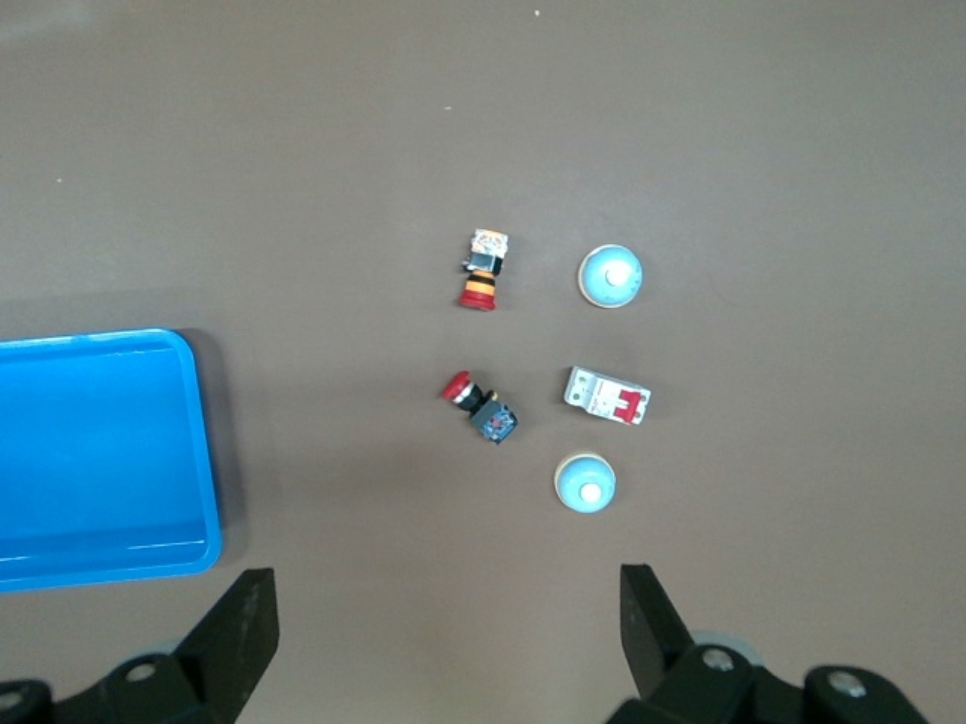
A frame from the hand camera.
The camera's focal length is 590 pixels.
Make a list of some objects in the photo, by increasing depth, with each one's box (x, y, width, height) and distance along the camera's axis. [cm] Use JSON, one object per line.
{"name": "light blue round object", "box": [578, 244, 67, 64], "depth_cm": 57.0}
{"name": "light blue round object", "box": [554, 452, 62, 61], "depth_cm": 59.9}
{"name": "blue plastic tray", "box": [0, 329, 222, 262], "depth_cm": 63.2}

